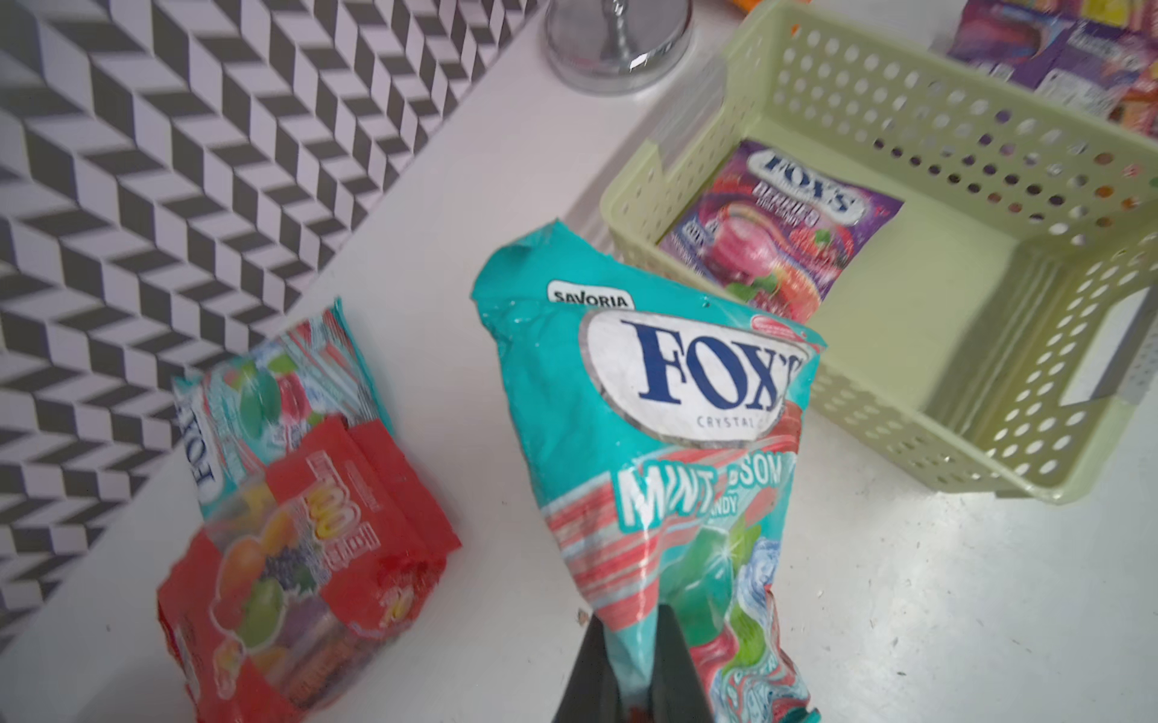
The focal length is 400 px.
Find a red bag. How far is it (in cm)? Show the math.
Location: (311, 566)
Endpoints: (231, 496), (365, 666)
Apparent size = √((365 − 231)² + (666 − 496)²) = 216 px
True size ≈ 15.2 cm
Depth = focal length × true size / apparent size = 400 × 15.2 / 216 = 28.1 cm
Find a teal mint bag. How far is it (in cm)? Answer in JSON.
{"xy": [657, 382], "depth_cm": 10.4}
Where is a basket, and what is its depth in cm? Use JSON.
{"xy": [987, 325], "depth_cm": 28.8}
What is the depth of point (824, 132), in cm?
34.2
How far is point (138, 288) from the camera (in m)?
0.31
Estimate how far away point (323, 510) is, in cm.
26.7
